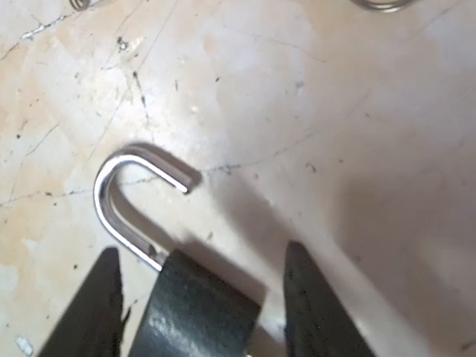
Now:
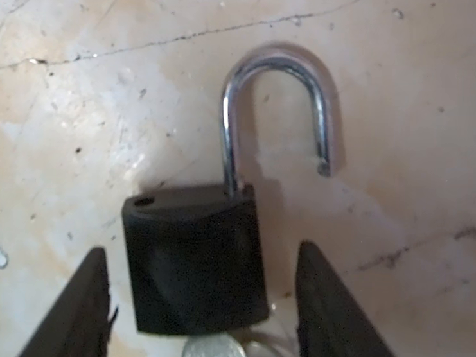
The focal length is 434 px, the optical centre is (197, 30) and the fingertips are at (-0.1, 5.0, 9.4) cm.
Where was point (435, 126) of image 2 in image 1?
[355, 274]
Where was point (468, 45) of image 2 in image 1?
[377, 200]
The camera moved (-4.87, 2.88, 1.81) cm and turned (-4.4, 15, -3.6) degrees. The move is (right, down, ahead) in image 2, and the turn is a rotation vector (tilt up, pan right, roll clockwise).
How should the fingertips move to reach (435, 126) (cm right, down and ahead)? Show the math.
In image 1: (355, 274)
Lens distortion: small
With the camera's turn undone = (355, 274) rotated by (4.4, -15, 3.6) degrees = (219, 226)
Shift in x = 219 - 435 = -216 px
Pixels from centre = 219 - 197 = 22 px
Depth = (focal length · move right - pixels from centre · move ahead) / shift = (434 · (-4.87) - 22 · 1.81) / (-216) = (-2113.58 - 39.82) / (-216) = -2153.4 / (-216) = 10.0 cm
Right of the camera = (x - centre x) · depth / focal length = (435 - 197) · 10.0 / 434 = 5.5 cm
Down from the camera = (y - centre y) · depth / focal length = (126 - 30) · 10.0 / 434 = 2.2 cm
Offset = (right, down, depth) - fingertips = (5.5, 2.2, 10.0) - (-0.1, 5.0, 9.4) = (5.6, -2.8, 0.6) cm
If I closed now, would that point be between the fingertips? no
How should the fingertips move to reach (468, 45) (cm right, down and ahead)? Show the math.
In image 1: (377, 200)
Lens distortion: small
With the camera's turn undone = (377, 200) rotated by (4.4, -15, 3.6) degrees = (243, 159)
Shift in x = 243 - 468 = -225 px
Pixels from centre = 243 - 197 = 46 px
Depth = (focal length · move right - pixels from centre · move ahead) / shift = (434 · (-4.87) - 46 · 1.81) / (-225) = (-2113.58 - 83.26) / (-225) = -2196.84 / (-225) = 9.8 cm
Right of the camera = (x - centre x) · depth / focal length = (468 - 197) · 9.8 / 434 = 6.1 cm
Down from the camera = (y - centre y) · depth / focal length = (45 - 30) · 9.8 / 434 = 0.3 cm
Offset = (right, down, depth) - fingertips = (6.1, 0.3, 9.8) - (-0.1, 5.0, 9.4) = (6.2, -4.7, 0.4) cm
If I closed now, would that point be between the fingertips? no
